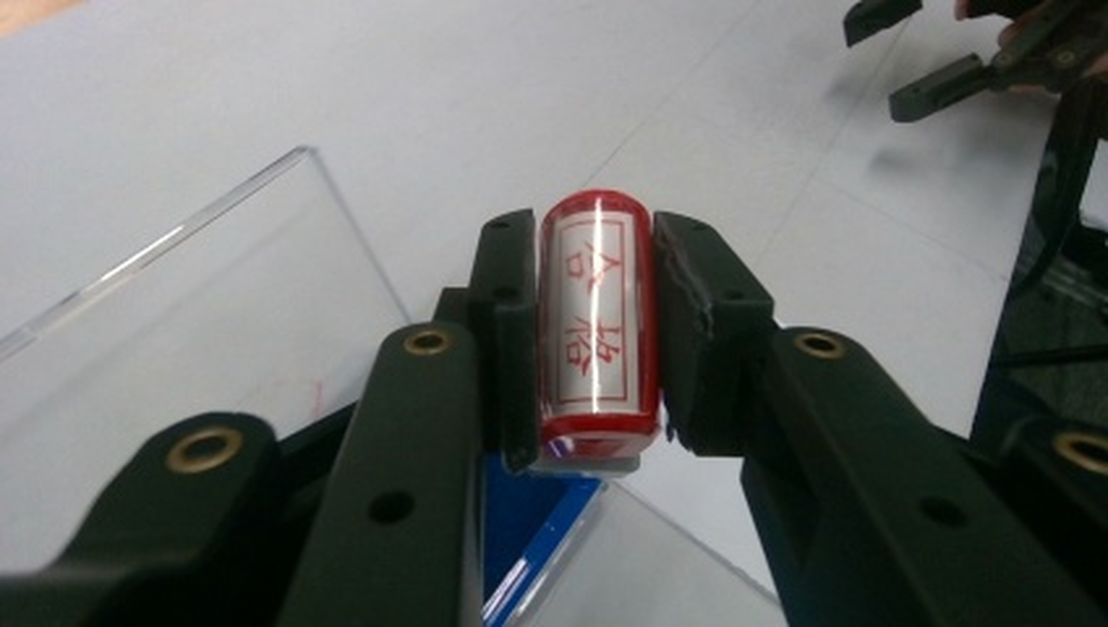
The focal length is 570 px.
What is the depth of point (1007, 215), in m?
0.305
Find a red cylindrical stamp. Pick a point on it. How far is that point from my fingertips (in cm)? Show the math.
Where the fingertips would meet: pixel (579, 289), depth ≈ 10.8 cm
Red cylindrical stamp: pixel (597, 346), depth ≈ 10.1 cm
Ahead = object depth − fingertip depth = 10.1 − 10.8 = -0.7 cm
Right of the fingertips ≈ 0.3 cm
Down from the fingertips ≈ 1.0 cm
Total distance = √(ahead² + right² + down²) = √((-0.7)² + 0.3² + 1.0²) = 1.3 cm
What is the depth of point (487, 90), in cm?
31.2
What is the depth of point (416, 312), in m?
0.236
